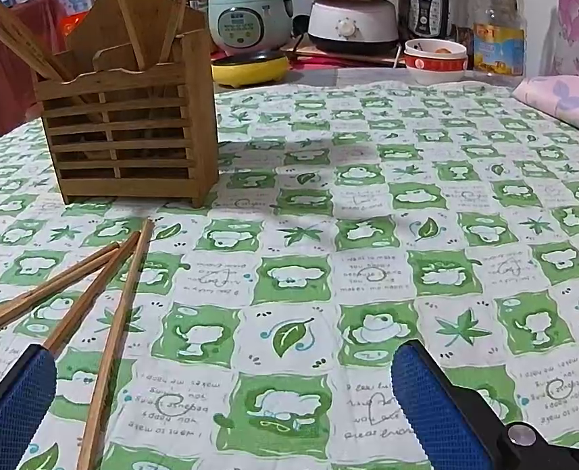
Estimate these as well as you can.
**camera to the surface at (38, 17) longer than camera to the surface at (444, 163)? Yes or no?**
Yes.

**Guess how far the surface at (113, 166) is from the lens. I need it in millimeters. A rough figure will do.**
325 millimeters.

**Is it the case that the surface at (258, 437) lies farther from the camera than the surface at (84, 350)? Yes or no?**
No.

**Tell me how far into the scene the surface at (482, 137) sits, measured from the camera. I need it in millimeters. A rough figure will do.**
443 millimeters.

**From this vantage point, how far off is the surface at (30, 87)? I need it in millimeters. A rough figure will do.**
1704 millimeters.

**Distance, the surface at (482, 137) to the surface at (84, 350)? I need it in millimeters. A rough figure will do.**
453 millimeters.

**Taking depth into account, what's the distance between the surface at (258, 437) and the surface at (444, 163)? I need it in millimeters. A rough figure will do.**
311 millimeters.

